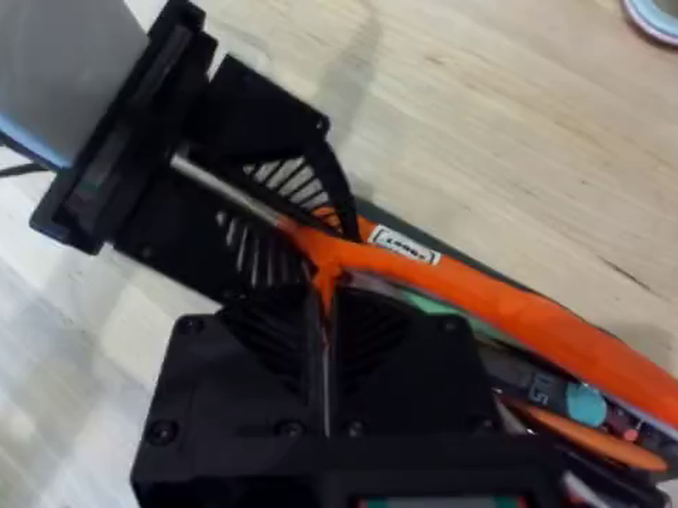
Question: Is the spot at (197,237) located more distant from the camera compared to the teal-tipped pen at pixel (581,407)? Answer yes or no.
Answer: No.

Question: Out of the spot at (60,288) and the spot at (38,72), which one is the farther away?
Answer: The spot at (60,288).

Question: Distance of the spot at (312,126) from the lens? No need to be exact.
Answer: 21 centimeters.

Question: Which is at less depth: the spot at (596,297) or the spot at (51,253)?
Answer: The spot at (596,297).

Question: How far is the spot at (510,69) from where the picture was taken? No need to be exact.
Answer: 33 centimeters.

